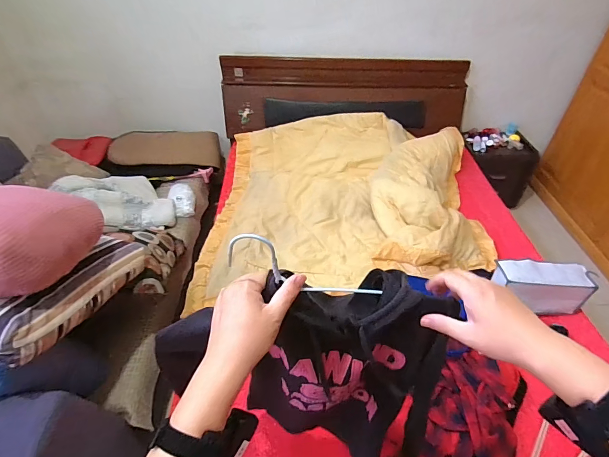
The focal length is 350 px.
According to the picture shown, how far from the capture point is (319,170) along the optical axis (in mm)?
1939

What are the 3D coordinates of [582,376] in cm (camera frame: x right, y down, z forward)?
(28.6, 15.2, 33.6)

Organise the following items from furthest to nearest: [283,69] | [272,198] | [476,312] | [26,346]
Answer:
[283,69]
[272,198]
[26,346]
[476,312]

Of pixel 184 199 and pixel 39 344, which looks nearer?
pixel 39 344

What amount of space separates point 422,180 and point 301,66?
1185 mm

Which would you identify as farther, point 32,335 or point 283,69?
point 283,69

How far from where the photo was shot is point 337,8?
2.470 metres

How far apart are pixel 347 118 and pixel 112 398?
1.870 metres

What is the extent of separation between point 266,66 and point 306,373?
7.123 feet

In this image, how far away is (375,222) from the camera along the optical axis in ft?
5.443

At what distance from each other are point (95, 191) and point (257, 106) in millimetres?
1120

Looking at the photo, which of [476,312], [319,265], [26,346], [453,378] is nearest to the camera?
[476,312]

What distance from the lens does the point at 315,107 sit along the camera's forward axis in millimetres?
2387

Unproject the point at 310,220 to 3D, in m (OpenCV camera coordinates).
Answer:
(0.035, -0.038, 1.682)

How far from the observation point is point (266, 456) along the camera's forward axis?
3.135ft

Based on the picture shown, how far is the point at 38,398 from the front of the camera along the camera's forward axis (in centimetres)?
95.2

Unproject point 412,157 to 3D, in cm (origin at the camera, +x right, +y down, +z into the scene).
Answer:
(59.9, -39.0, 189.6)

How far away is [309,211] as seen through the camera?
1719 mm

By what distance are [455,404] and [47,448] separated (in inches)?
45.11

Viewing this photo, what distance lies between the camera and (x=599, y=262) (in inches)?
83.37

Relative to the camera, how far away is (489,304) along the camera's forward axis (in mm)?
398

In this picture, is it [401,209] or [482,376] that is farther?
[401,209]

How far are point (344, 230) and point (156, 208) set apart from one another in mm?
969
